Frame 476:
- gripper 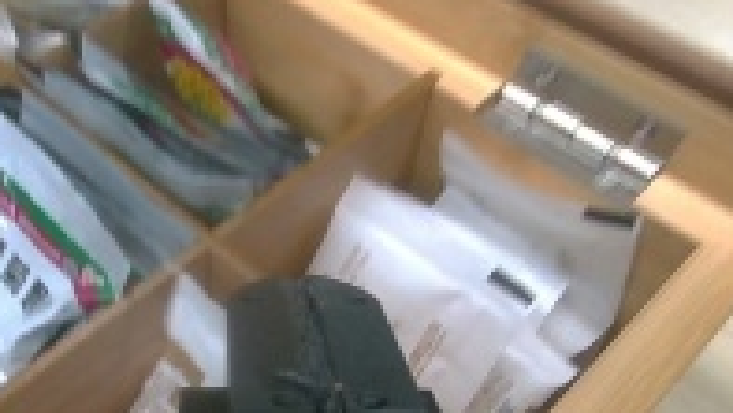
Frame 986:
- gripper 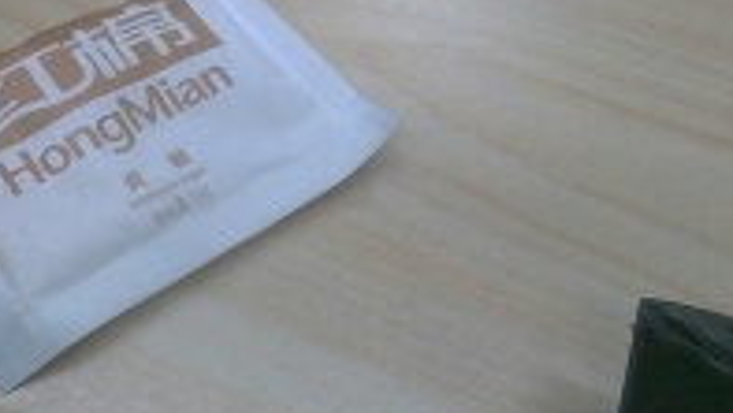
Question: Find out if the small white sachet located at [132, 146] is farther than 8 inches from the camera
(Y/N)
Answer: N

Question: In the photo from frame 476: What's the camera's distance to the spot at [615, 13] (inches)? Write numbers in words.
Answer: seven inches

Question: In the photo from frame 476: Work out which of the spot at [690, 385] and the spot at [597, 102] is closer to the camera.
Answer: the spot at [597, 102]

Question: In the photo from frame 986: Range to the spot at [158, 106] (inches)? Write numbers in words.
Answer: five inches

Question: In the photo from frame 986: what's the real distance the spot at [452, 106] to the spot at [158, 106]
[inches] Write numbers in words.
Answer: two inches

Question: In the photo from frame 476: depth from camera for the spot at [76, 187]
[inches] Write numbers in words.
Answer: seven inches

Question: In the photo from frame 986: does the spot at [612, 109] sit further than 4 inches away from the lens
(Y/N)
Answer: Y

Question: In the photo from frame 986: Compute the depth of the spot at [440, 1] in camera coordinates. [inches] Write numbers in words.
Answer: six inches

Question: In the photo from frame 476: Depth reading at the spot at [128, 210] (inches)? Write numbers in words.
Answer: six inches

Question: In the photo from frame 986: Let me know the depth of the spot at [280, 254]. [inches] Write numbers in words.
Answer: five inches

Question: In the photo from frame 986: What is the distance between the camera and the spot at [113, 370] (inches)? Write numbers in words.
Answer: four inches

